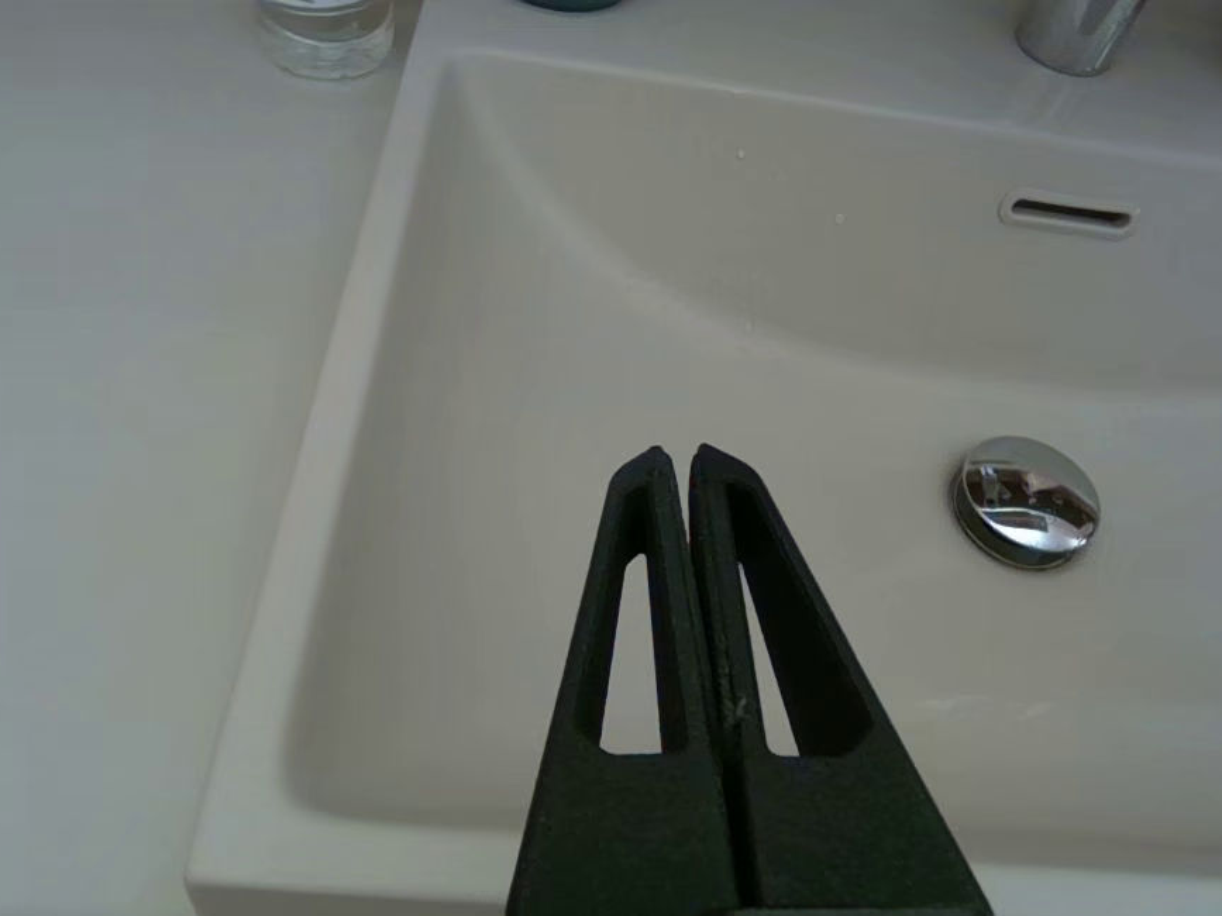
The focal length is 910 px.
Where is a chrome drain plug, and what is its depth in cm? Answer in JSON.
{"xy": [1022, 491], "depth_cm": 44.0}
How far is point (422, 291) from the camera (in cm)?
33.3
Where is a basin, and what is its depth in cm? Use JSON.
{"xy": [708, 248], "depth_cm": 44.8}
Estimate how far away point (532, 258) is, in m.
0.432
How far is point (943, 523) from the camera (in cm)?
44.0
